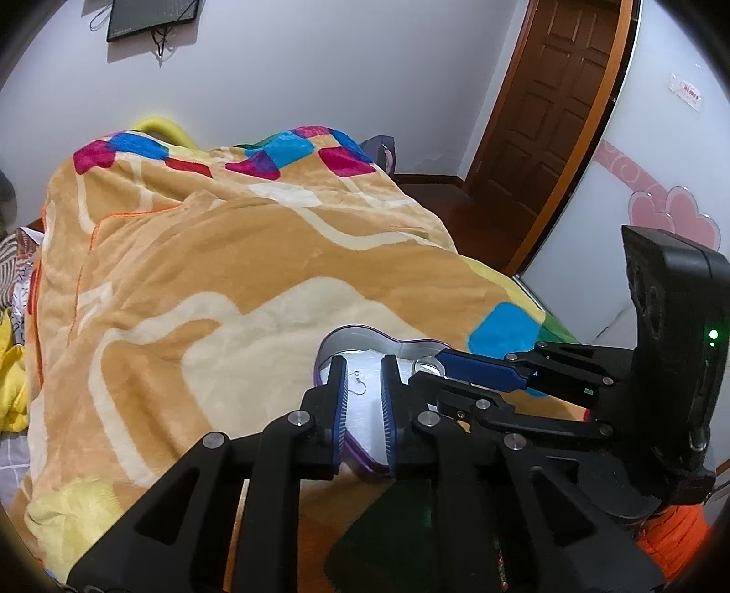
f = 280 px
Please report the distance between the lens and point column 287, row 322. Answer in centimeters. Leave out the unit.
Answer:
21.0
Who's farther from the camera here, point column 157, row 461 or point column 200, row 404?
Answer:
point column 200, row 404
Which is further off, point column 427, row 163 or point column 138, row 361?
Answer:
point column 427, row 163
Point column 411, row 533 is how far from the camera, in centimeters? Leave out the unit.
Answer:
11.7
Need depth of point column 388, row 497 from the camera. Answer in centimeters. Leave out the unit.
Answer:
13.4
